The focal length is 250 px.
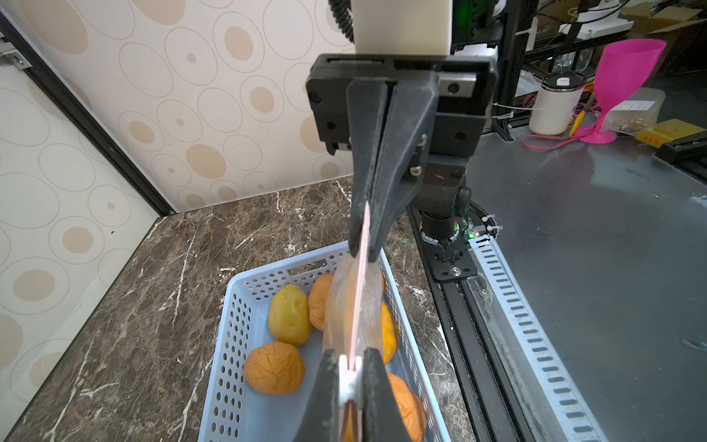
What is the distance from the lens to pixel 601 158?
52.3cm

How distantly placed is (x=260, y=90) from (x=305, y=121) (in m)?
0.125

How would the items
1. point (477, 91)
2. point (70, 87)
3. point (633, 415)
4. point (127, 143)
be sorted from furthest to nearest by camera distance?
1. point (127, 143)
2. point (70, 87)
3. point (633, 415)
4. point (477, 91)

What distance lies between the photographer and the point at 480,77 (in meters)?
0.129

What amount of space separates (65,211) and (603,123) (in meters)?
1.229

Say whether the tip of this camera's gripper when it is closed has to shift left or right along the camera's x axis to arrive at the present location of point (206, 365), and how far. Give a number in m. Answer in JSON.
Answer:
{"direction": "left", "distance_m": 0.238}

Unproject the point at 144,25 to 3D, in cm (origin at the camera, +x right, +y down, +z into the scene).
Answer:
(-42.8, -37.7, 51.1)

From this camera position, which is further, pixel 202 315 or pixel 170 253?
pixel 170 253

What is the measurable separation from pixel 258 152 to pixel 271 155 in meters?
0.035

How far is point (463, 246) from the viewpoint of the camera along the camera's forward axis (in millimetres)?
435

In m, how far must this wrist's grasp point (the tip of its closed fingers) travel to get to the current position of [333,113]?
0.125

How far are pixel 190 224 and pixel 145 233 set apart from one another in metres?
0.170

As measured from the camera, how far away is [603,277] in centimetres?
36.5

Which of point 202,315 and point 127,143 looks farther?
point 127,143

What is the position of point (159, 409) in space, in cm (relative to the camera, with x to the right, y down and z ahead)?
(-29.2, 27.0, 37.6)

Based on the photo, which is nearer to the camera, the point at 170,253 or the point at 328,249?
the point at 328,249

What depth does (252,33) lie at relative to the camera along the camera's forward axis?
528 millimetres

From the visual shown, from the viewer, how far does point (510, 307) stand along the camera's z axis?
36.4 cm

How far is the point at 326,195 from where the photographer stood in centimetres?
63.9

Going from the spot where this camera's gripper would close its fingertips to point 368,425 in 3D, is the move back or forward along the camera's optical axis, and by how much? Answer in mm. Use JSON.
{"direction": "back", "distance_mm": 30}

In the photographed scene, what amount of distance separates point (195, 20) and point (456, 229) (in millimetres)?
652

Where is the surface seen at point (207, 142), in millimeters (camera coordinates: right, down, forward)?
(-392, -197, 677)

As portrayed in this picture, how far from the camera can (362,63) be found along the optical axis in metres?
0.139

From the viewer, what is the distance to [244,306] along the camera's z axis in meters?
0.423

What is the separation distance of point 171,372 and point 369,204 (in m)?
0.493

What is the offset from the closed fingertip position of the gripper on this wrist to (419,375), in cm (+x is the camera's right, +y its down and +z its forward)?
(7.6, 11.0, 17.8)

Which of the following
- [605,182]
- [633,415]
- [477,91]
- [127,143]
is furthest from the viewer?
[127,143]
